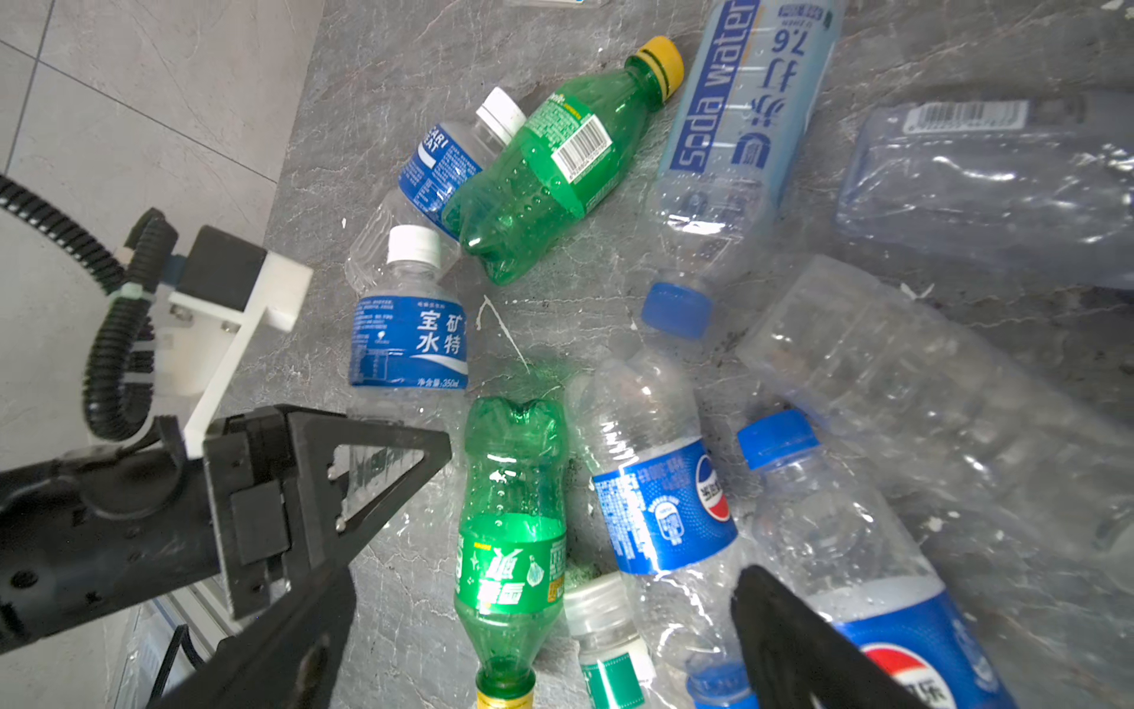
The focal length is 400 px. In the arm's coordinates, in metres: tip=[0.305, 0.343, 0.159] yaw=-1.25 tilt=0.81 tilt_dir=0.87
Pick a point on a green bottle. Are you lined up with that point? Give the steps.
Green bottle: pixel (512, 533)
Where the gripper would land if lowered straight down: (636, 519)
Error right in the image: about -0.065 m
Error up in the image: about -0.012 m
Image right, in the arm's axes = (cos(yaw), sin(yaw)) = (cos(-1.25), sin(-1.25)) = (0.315, -0.949)
Image up, in the arm's axes = (-sin(yaw), cos(yaw)) = (0.949, 0.315)
Move = error right * image right + error up * image up = -0.065 * (0.315, -0.949) + (-0.012) * (0.949, 0.315) = (-0.032, 0.058) m
Goal = tip + move = (0.305, 0.343) + (-0.032, 0.058) = (0.273, 0.401) m
Distance to move = sqrt((-0.032)^2 + 0.058^2) = 0.066 m
Lined up (within 0.02 m)? 0.066 >= 0.02, so no
